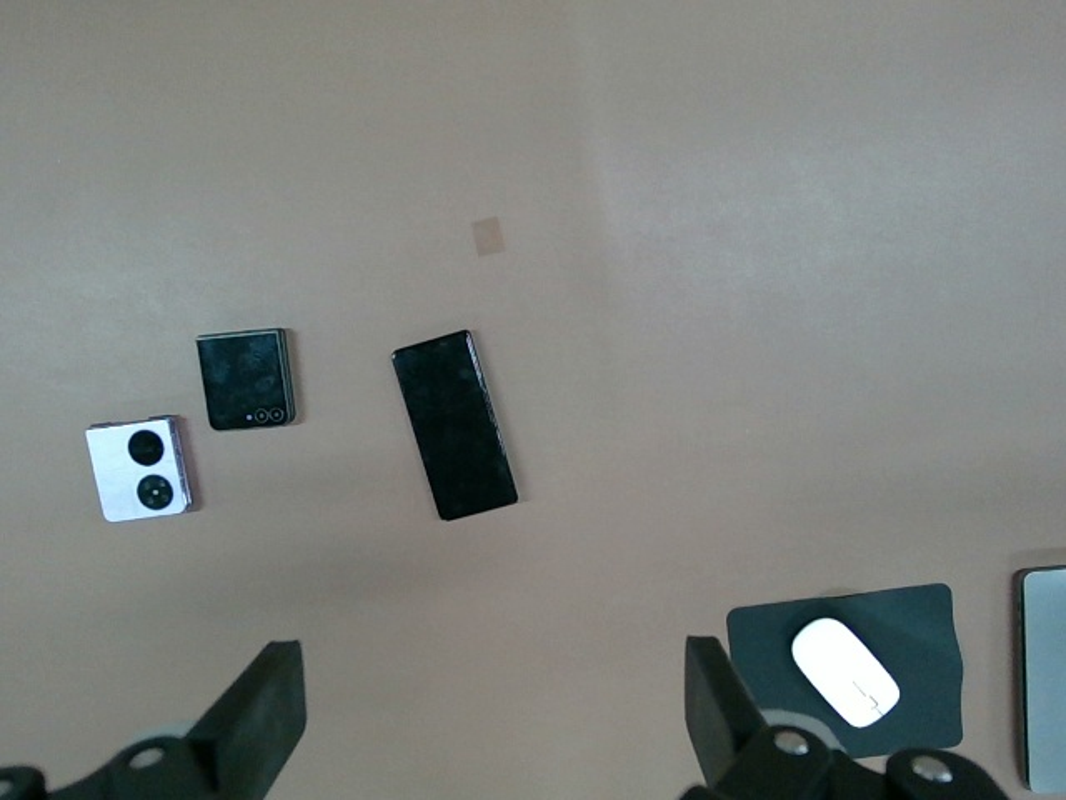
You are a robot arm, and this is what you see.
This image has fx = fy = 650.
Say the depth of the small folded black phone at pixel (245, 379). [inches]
21.8 in.
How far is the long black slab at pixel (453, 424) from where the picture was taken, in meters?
0.563 m.
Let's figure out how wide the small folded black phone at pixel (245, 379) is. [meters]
0.075 m.
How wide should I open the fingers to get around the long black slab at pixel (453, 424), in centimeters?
7.2 cm.
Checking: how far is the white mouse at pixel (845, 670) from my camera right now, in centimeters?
57.4 cm.
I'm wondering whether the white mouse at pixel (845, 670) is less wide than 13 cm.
Yes.
